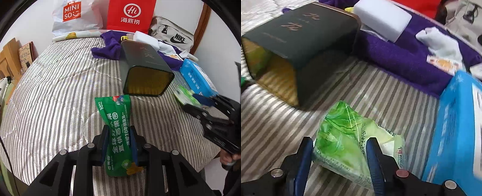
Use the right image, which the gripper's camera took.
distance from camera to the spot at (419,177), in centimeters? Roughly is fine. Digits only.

14

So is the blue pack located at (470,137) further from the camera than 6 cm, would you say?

Yes.

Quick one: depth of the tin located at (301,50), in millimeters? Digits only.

120

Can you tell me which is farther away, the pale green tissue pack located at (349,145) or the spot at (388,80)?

spot at (388,80)

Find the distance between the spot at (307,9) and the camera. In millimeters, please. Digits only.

171

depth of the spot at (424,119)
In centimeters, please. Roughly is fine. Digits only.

19

